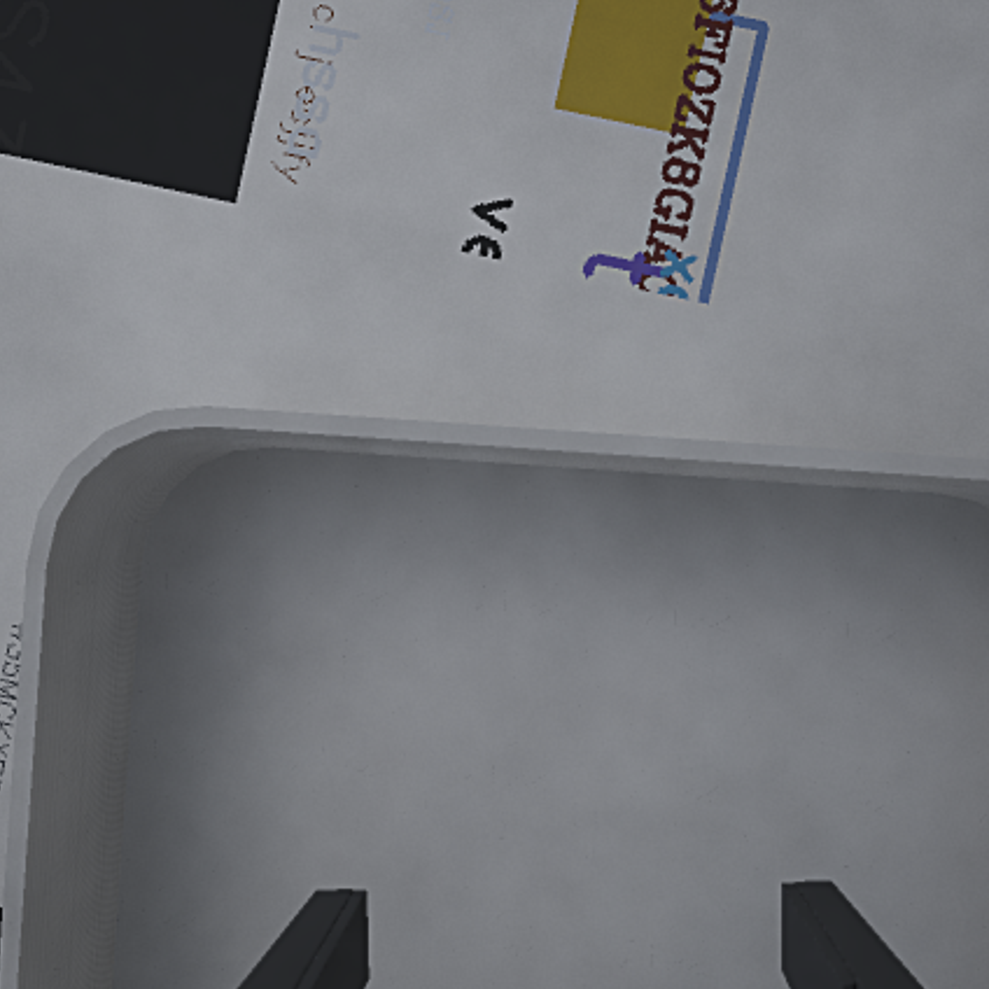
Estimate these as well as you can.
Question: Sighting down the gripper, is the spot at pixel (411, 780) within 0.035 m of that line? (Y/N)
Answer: N

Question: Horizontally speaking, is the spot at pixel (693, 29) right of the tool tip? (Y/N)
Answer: Y

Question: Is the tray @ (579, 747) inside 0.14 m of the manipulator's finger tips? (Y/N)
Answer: Y

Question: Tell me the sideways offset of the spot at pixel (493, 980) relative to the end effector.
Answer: 2.3 cm to the left

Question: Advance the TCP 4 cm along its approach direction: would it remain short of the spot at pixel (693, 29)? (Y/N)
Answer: Y

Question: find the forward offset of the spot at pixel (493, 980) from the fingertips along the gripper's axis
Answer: Approx. 9.0 cm

